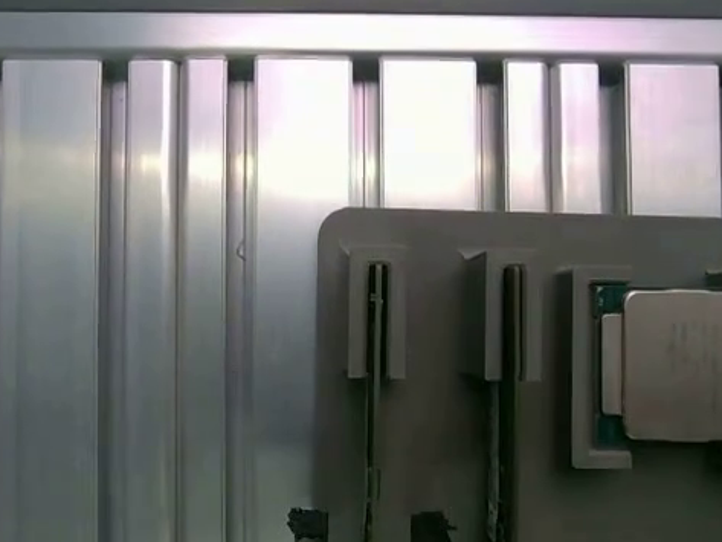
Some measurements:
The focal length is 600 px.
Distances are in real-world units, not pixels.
Q: I want to know how far point (190, 385) is from point (234, 522).
A: Around 4 centimetres, point to point.
Q: How far is point (190, 385) from where the picture was taken?
A: Point (190, 385) sits about 18 centimetres away.
Q: From where the camera stands, is point (518, 271) or point (104, 309) closer?
A: Point (518, 271), it seems.
Q: How far away from the viewer does point (341, 403) sit?
A: Point (341, 403) sits about 18 centimetres away.
Q: Estimate how far from the lens point (234, 522) is.
A: Somewhere near 18 centimetres.
Q: Depth reading at point (460, 219)?
A: It's roughly 19 centimetres from the lens.
Q: Let me know the depth of point (45, 507).
A: Roughly 17 centimetres from the viewpoint.
Q: how far is point (460, 219) from point (45, 507) in real life
A: About 15 centimetres.
